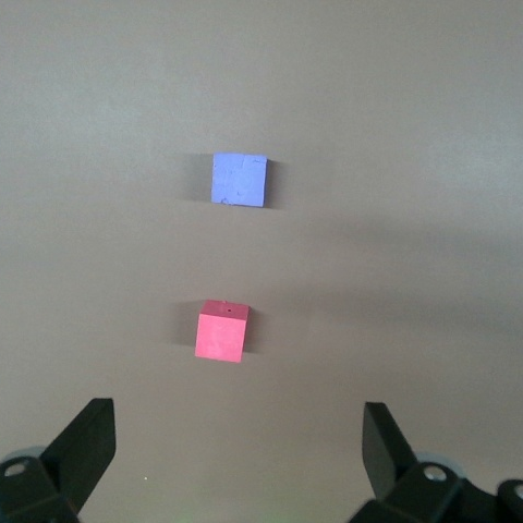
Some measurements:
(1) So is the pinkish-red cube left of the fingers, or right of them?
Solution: Left
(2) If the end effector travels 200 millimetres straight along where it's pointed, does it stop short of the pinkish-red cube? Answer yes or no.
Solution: Yes
